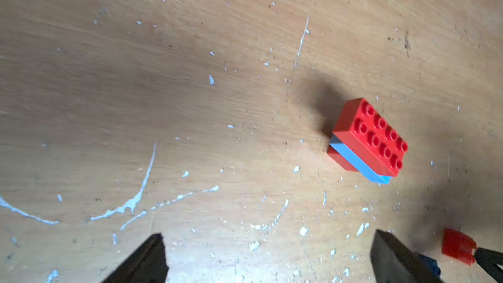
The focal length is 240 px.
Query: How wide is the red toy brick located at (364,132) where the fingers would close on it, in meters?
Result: 0.035
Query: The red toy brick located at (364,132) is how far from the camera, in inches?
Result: 7.6
